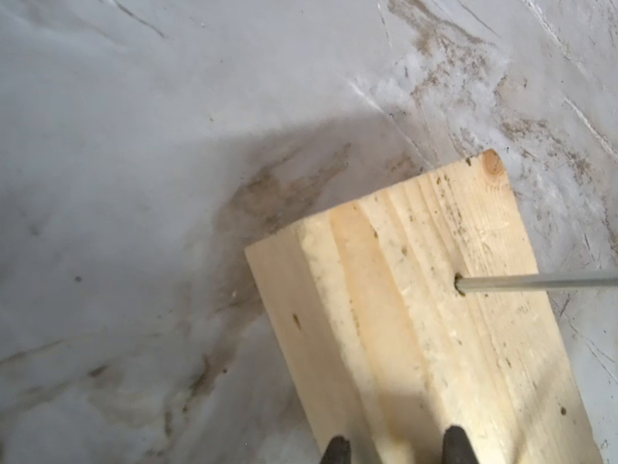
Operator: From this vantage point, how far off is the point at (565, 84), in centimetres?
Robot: The camera is 21.6 cm from the point at (565, 84).
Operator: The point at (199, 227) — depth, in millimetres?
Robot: The point at (199, 227) sits about 115 mm away.
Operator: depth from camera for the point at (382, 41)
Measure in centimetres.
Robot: I'd estimate 15.5 cm.
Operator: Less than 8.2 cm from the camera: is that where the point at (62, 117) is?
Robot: No
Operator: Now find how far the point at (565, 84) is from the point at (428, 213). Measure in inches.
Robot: Around 7.4 in.
